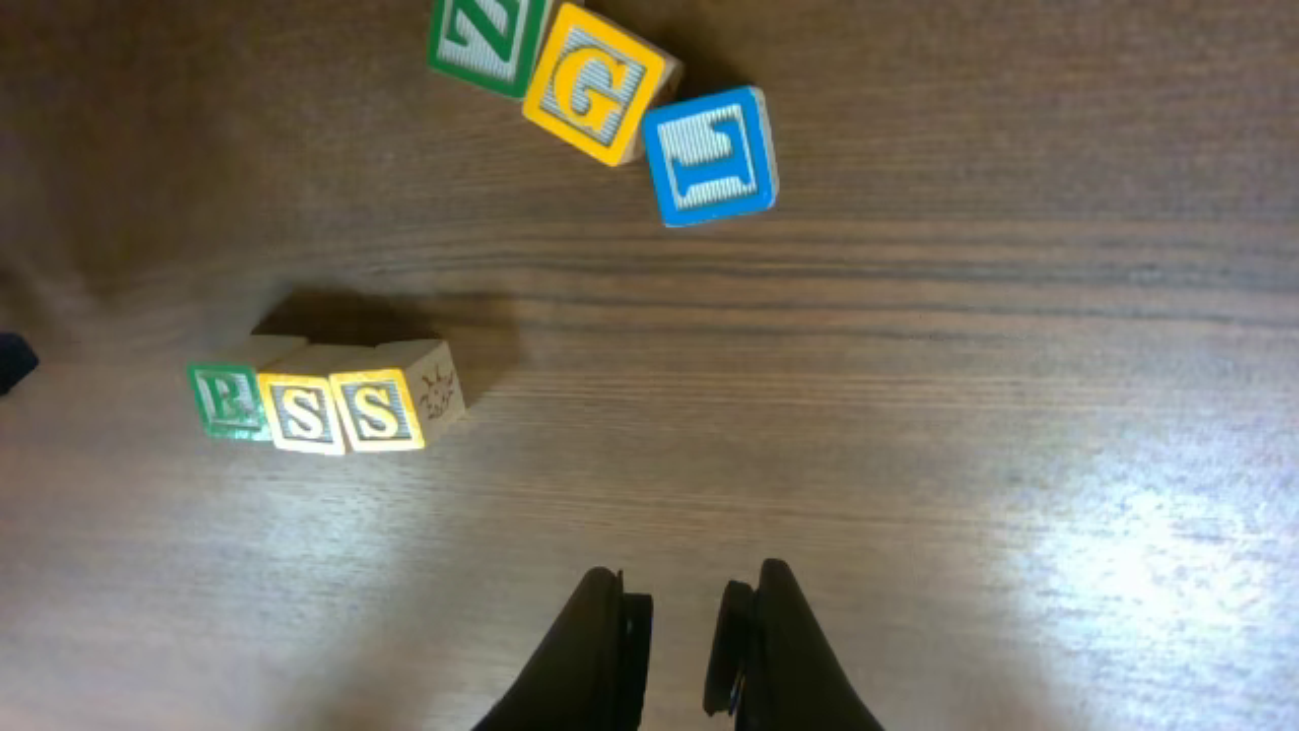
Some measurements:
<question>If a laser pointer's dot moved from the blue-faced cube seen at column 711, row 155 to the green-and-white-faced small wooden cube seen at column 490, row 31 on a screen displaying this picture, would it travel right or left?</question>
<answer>Left</answer>
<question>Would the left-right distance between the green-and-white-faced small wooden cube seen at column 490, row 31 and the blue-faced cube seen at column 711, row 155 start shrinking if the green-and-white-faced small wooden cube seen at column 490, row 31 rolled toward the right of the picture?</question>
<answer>Yes</answer>
